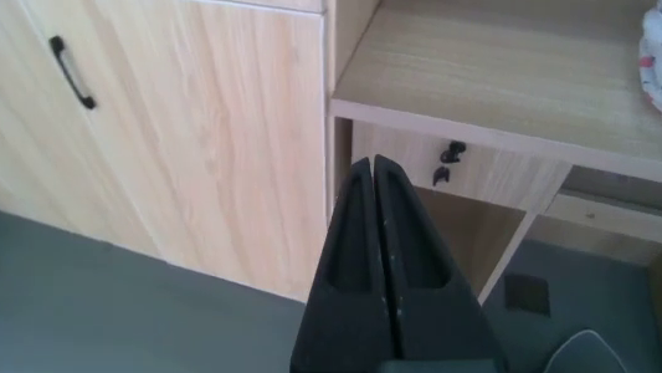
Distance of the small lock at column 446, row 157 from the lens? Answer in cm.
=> 52.2 cm
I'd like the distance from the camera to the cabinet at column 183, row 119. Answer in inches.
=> 24.0 in
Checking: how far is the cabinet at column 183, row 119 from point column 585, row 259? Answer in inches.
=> 42.3 in
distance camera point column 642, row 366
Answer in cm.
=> 92.4 cm
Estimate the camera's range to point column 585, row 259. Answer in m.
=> 1.092 m
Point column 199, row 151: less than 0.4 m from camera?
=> nope
